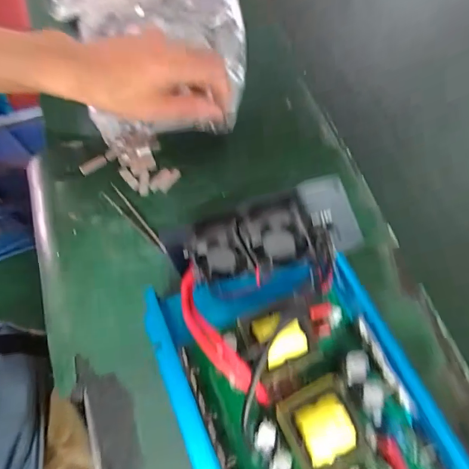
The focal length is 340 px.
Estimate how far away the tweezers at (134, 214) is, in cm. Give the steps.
Opposite edges: (103, 191), (167, 254)
Actual size across the line of sight ~ 8.2 cm
Size in the image = sqrt((167 - 103)**2 + (254 - 191)**2) = 90 px
Distance = focal length * actual size / size in the image = 340 * 8.2 / 90 = 31.0 cm
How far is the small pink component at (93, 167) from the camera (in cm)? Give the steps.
Opposite edges: (80, 172), (106, 158)
Actual size across the line of sight ~ 2.8 cm
Size in the image = sqrt((106 - 80)**2 + (172 - 158)**2) = 30 px
Distance = focal length * actual size / size in the image = 340 * 2.8 / 30 = 31.7 cm
